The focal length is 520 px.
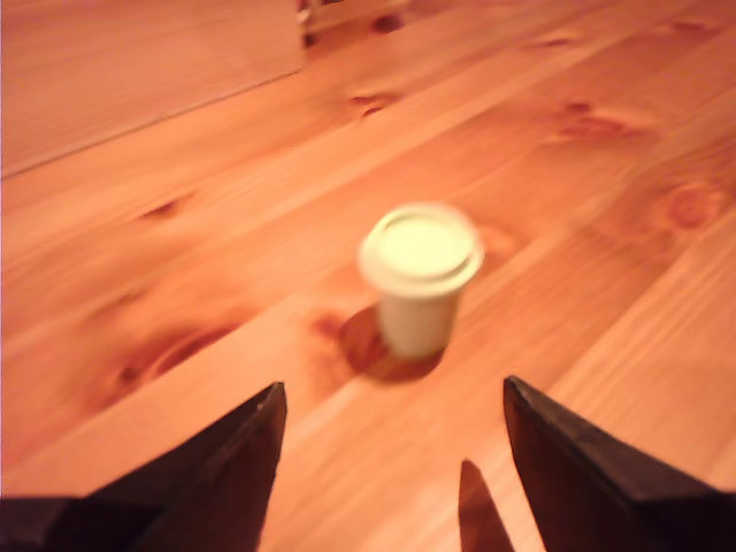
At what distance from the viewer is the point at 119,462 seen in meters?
0.15

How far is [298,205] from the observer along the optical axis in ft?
0.80

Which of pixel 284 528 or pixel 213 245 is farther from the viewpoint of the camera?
pixel 213 245

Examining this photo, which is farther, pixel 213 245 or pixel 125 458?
pixel 213 245

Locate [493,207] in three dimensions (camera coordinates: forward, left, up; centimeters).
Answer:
(23.9, -5.6, 3.4)

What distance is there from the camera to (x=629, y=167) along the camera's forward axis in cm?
25.9

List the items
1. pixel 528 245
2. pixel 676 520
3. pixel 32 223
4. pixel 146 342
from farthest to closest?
pixel 32 223, pixel 528 245, pixel 146 342, pixel 676 520

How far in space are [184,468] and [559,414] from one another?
7.0 cm

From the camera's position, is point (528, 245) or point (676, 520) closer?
point (676, 520)

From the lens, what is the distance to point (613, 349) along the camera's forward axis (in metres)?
0.18

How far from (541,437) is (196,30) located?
0.30 m

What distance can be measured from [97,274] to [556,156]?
223 mm

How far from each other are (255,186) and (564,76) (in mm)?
219

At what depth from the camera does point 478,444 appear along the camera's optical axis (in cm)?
15.3

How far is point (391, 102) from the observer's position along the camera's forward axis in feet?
1.05

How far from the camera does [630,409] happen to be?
6.29 inches

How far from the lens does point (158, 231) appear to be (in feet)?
0.76

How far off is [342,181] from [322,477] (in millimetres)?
154

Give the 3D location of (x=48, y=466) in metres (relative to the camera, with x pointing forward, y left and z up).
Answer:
(0.152, 0.094, -0.054)

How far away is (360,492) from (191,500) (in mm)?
73

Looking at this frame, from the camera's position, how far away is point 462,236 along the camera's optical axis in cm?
15.7

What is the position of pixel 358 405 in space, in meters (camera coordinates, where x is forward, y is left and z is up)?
(0.164, 0.004, -0.040)

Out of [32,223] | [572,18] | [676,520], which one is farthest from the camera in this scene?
[572,18]
